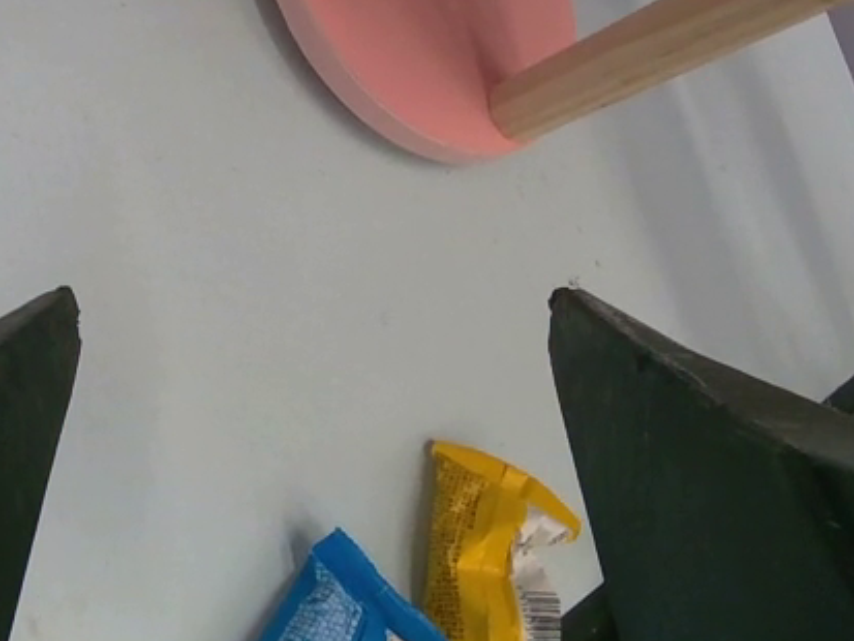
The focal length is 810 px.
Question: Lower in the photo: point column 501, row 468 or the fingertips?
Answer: Point column 501, row 468

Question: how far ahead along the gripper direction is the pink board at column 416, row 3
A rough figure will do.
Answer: 8 in

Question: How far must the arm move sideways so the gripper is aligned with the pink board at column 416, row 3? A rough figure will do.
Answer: Right by 2 in

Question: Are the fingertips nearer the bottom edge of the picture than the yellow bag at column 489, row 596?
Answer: No

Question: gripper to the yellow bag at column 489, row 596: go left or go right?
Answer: Right

